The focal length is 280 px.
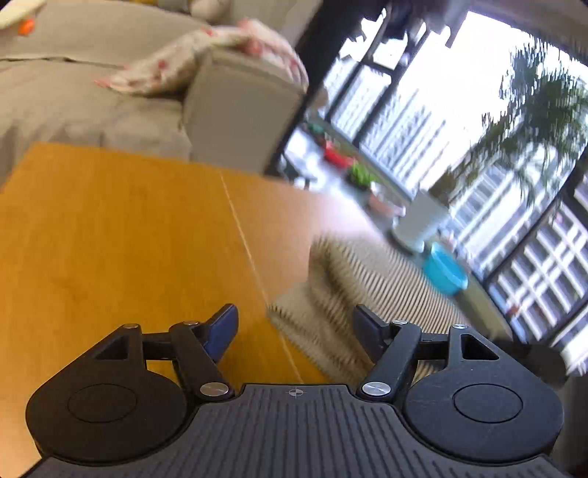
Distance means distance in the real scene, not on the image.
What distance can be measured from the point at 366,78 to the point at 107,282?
308.4 centimetres

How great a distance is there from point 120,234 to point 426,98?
2.57m

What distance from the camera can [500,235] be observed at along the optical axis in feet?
5.28

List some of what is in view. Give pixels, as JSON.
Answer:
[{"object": "blue basin", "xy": [445, 272]}]

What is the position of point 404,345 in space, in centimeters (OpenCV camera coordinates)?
(3.8, 3.4, 8.4)

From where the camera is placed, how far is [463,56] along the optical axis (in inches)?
62.31

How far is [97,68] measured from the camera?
670 millimetres

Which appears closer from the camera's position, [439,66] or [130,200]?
[130,200]

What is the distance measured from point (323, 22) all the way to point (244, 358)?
1216mm

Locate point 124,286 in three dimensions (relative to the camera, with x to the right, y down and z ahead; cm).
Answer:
(-13.5, 3.4, 18.8)

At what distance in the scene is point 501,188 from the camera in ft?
5.18

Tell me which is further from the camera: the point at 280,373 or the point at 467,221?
the point at 467,221

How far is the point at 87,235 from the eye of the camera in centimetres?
19.7

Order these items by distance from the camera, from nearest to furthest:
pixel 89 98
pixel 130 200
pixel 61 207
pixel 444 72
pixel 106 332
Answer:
pixel 106 332 < pixel 61 207 < pixel 130 200 < pixel 89 98 < pixel 444 72

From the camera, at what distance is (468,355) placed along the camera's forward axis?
7.9cm

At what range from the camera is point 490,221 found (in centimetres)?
166.5

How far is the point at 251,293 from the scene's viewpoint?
0.27 meters

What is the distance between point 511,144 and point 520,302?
111.4 centimetres
